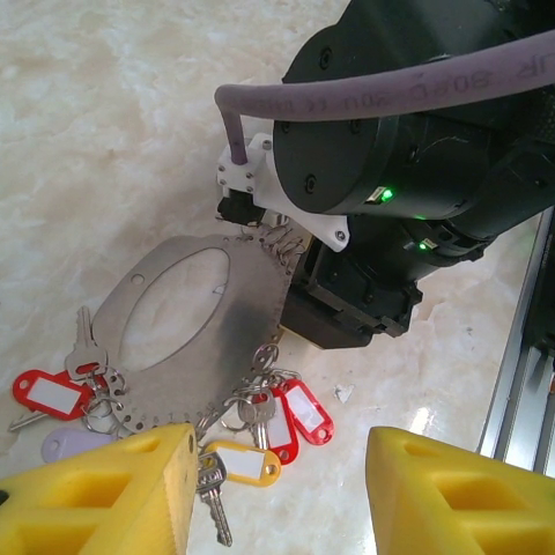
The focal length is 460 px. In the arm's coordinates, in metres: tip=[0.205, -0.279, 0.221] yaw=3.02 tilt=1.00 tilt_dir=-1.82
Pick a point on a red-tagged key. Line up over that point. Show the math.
Red-tagged key: pixel (313, 422)
Spot straight below the gripper: (212, 513)
Gap right in the image ≈ 0.062 m
Gap up in the image ≈ 0.056 m
Image right, in the arm's axes = (cos(yaw), sin(yaw)) = (cos(3.02), sin(3.02)) = (-0.993, 0.121)
Image up, in the arm's axes = (-sin(yaw), cos(yaw)) = (-0.121, -0.993)
Move = gap right × image right + gap up × image up = 0.062 × (-0.993, 0.121) + 0.056 × (-0.121, -0.993) = (-0.068, -0.048) m
Goal = tip + move = (0.205, -0.279) + (-0.068, -0.048) = (0.137, -0.327) m
Length of the move = √((-0.068)² + (-0.048)²) = 0.083 m
Already lined up (within 0.02 m)? 0.083 ≥ 0.02, so no
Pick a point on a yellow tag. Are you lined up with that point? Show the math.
Yellow tag: pixel (252, 465)
Spot straight below the gripper: (212, 513)
Gap right in the image ≈ 0.023 m
Gap up in the image ≈ 0.028 m
Image right, in the arm's axes = (cos(yaw), sin(yaw)) = (cos(3.02), sin(3.02)) = (-0.993, 0.121)
Image up, in the arm's axes = (-sin(yaw), cos(yaw)) = (-0.121, -0.993)
Move = gap right × image right + gap up × image up = 0.023 × (-0.993, 0.121) + 0.028 × (-0.121, -0.993) = (-0.026, -0.025) m
Goal = tip + move = (0.205, -0.279) + (-0.026, -0.025) = (0.179, -0.304) m
Length of the move = √((-0.026)² + (-0.025)²) = 0.036 m
Lined up (within 0.02 m)? 0.036 ≥ 0.02, so no
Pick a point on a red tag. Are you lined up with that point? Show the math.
Red tag: pixel (280, 428)
Spot straight below the gripper: (212, 513)
Gap right in the image ≈ 0.040 m
Gap up in the image ≈ 0.051 m
Image right, in the arm's axes = (cos(yaw), sin(yaw)) = (cos(3.02), sin(3.02)) = (-0.993, 0.121)
Image up, in the arm's axes = (-sin(yaw), cos(yaw)) = (-0.121, -0.993)
Move = gap right × image right + gap up × image up = 0.040 × (-0.993, 0.121) + 0.051 × (-0.121, -0.993) = (-0.046, -0.046) m
Goal = tip + move = (0.205, -0.279) + (-0.046, -0.046) = (0.159, -0.325) m
Length of the move = √((-0.046)² + (-0.046)²) = 0.065 m
Lined up (within 0.02 m)? 0.065 ≥ 0.02, so no
